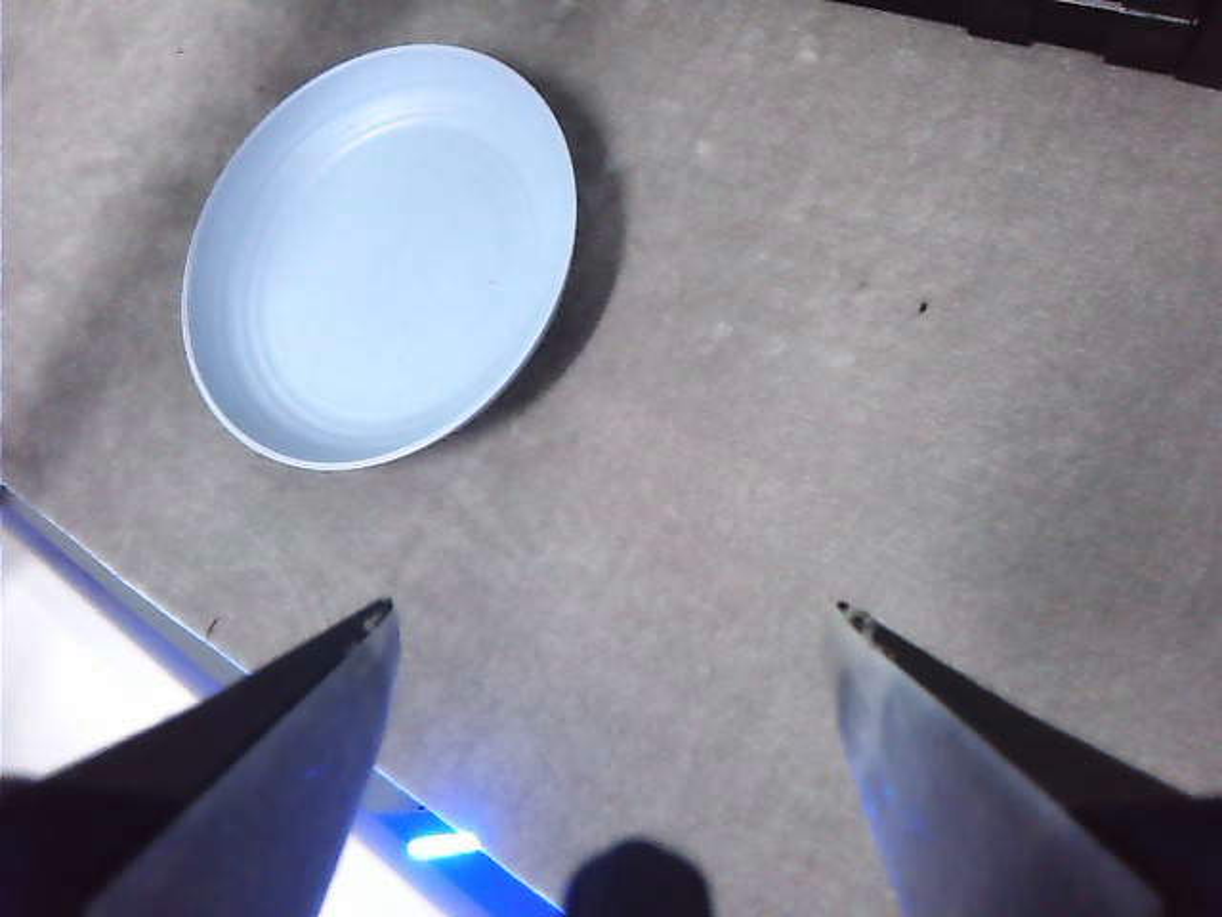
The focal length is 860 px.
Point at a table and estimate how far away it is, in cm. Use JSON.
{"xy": [841, 421], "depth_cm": 31.7}
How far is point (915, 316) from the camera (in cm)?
31.7
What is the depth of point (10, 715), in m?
0.416
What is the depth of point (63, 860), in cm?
6.0
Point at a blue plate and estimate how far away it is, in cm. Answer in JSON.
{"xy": [382, 249], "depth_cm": 40.3}
